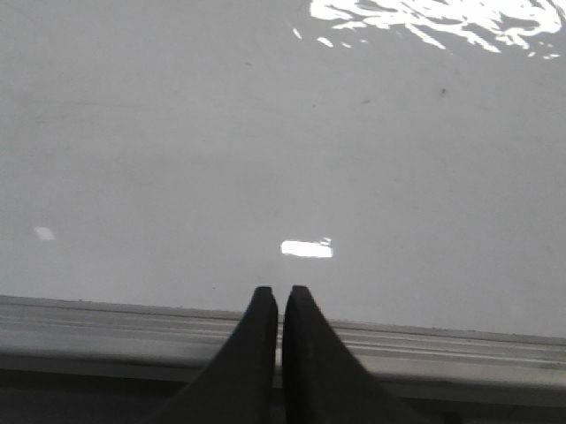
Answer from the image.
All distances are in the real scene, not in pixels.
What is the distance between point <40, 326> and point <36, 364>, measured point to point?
1.3 centimetres
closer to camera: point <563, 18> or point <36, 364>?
point <36, 364>
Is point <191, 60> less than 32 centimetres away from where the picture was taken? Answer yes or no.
yes
